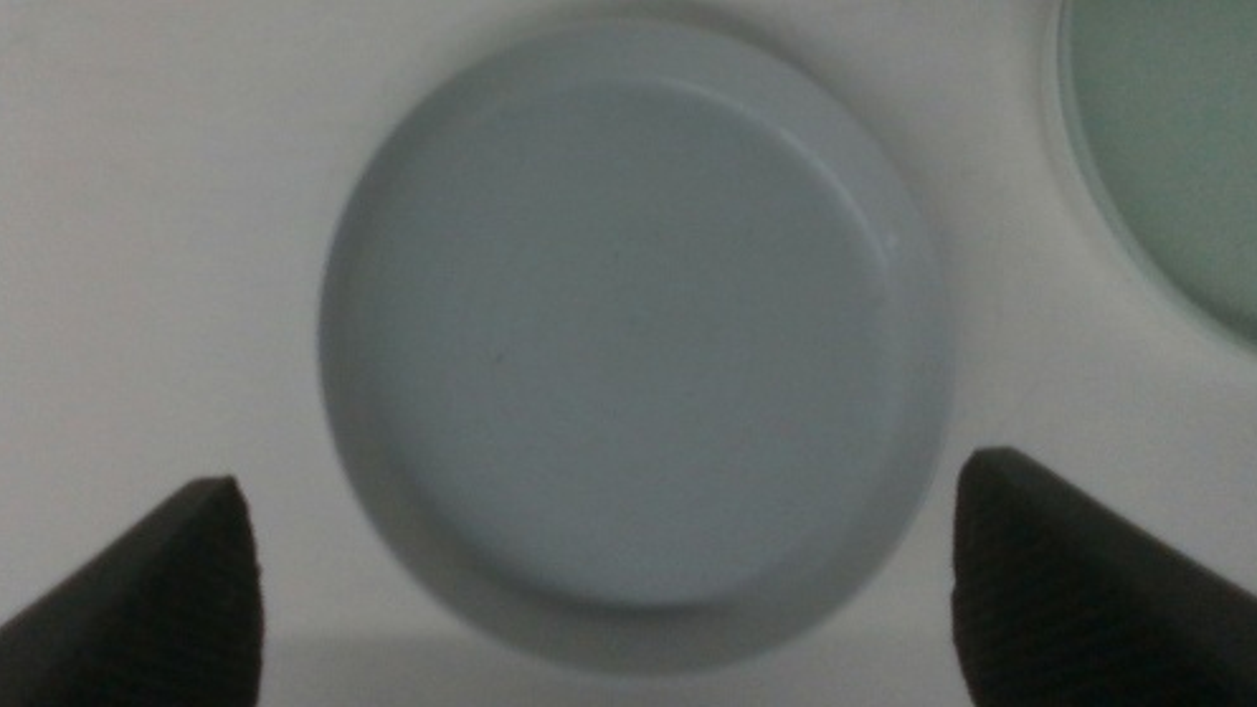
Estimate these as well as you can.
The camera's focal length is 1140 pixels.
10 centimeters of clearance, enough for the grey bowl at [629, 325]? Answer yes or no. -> no
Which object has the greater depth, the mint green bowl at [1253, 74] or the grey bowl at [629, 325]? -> The mint green bowl, by depth.
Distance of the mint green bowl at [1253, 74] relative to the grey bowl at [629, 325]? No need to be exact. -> Straight line: 9 inches.
